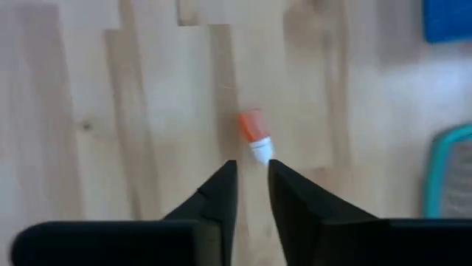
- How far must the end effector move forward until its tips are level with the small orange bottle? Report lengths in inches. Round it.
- 3 in
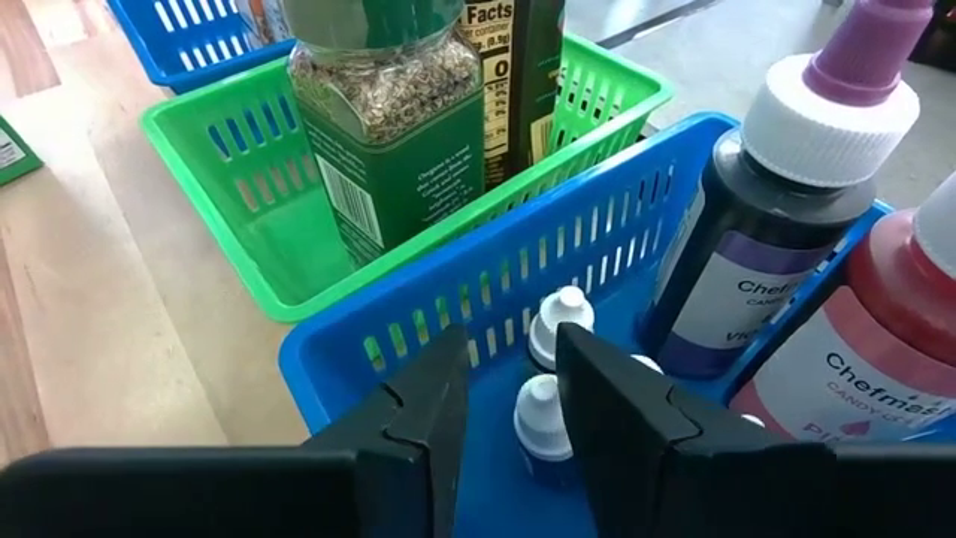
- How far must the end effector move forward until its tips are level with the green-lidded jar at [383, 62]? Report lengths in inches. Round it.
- 1 in
